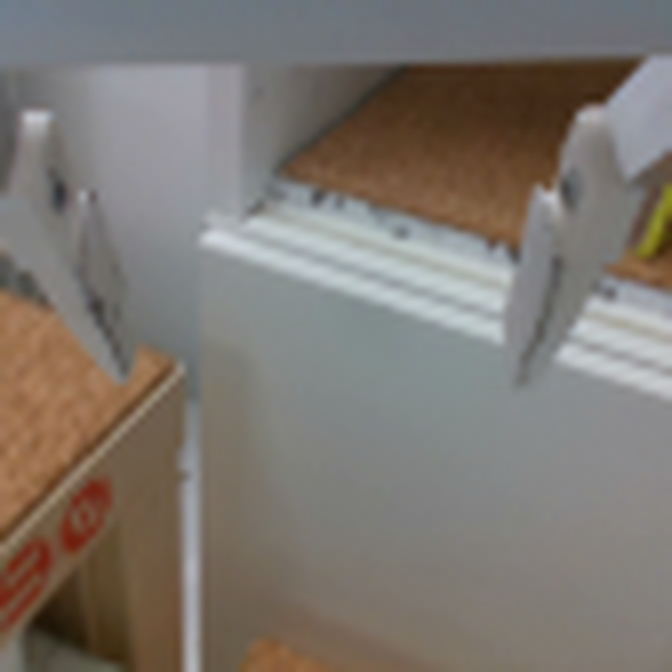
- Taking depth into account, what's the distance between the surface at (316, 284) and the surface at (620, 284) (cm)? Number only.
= 11.6
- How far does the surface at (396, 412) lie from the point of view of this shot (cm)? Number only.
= 34.4
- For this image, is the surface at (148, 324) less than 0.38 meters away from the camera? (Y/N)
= N
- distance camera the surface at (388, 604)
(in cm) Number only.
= 41.5
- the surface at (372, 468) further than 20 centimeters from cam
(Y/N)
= Y
